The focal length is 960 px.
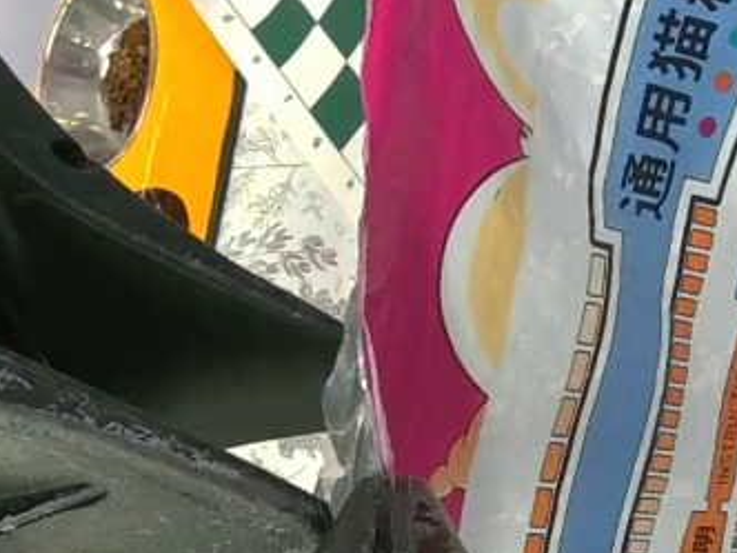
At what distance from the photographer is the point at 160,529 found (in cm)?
14.0

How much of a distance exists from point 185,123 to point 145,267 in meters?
0.47

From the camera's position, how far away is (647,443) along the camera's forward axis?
6.99 inches

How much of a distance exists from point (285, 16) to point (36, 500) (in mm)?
499

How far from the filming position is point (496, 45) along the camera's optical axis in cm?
15.4

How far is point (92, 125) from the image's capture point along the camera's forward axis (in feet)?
2.31

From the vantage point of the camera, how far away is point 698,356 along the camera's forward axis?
0.18m

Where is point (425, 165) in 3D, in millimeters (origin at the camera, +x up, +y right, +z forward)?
(16, 9, 147)

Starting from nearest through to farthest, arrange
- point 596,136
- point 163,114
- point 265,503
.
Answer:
point 265,503 < point 596,136 < point 163,114

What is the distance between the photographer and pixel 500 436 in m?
0.16

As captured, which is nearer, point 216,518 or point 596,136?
point 216,518

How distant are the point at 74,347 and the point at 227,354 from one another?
0.03 m

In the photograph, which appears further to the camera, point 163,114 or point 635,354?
point 163,114

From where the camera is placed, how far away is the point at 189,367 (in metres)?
0.18

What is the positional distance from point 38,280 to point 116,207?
0.02m

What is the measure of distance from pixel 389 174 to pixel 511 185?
2.4 cm

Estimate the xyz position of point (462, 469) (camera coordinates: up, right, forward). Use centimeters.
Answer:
(-3.2, 1.6, 15.7)

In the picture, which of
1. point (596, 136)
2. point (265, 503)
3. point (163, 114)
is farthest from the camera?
point (163, 114)

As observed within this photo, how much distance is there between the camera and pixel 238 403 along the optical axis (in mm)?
179

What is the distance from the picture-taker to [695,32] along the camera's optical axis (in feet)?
0.57

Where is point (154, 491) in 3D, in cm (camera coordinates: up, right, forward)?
(-3.1, -3.1, 13.7)

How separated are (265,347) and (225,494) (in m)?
0.04
